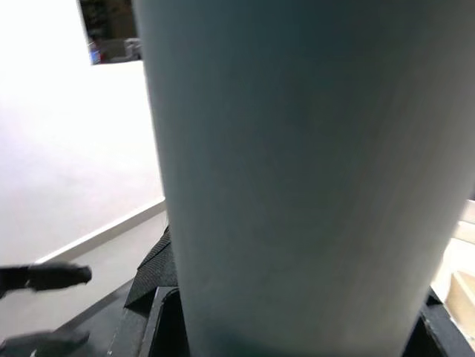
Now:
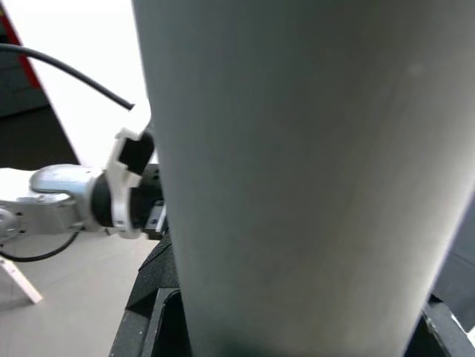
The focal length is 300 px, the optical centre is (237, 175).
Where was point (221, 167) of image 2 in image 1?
moved
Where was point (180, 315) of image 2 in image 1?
on the gripper
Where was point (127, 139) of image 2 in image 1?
out of view
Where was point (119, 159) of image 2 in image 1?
out of view
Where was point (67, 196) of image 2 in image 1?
out of view
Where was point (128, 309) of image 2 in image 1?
on the gripper
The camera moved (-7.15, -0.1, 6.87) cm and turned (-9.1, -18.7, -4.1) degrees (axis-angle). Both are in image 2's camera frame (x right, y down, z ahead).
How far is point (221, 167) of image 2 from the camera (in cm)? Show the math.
Same point in image 1: it moved, so can't triangulate
Depth by eye ≈ 4.7 cm
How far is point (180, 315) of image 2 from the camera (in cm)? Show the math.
Same point in image 1: it moves with the camera, so can't triangulate
Depth by eye ≈ 6.7 cm
